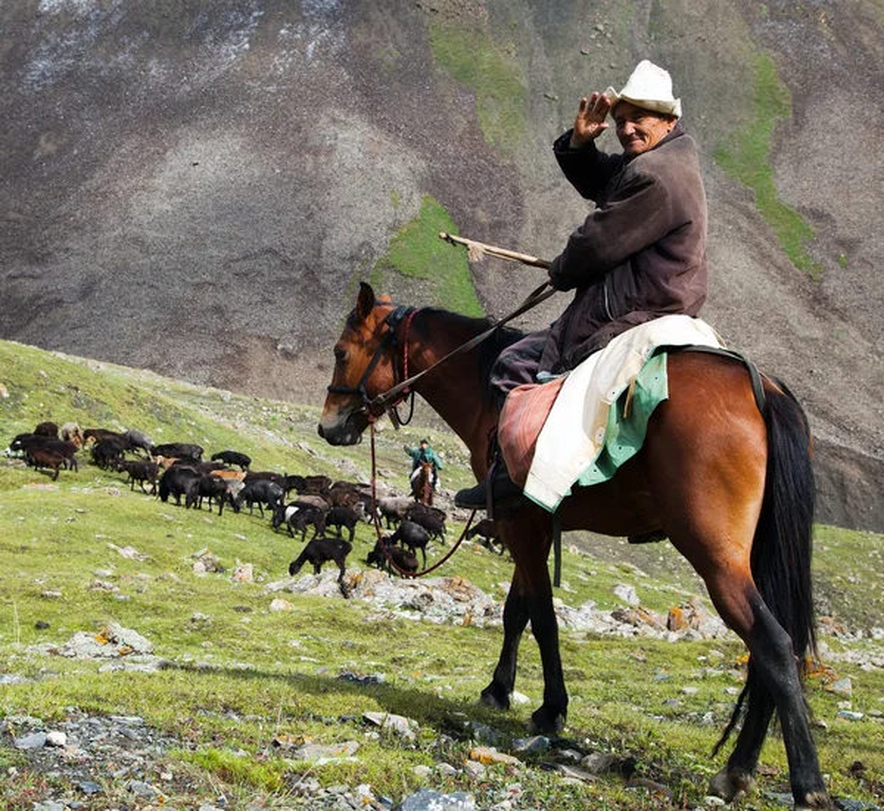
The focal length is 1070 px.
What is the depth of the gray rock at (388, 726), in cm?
715.2
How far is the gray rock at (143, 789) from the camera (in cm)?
520.7
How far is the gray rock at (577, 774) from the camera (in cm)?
655.7
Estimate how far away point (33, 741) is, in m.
5.742
